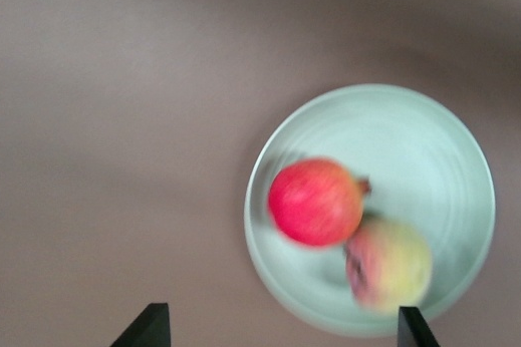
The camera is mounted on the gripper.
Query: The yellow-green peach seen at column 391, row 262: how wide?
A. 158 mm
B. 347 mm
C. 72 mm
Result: C
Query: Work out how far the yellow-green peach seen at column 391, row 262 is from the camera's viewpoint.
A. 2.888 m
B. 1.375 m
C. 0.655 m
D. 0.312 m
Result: D
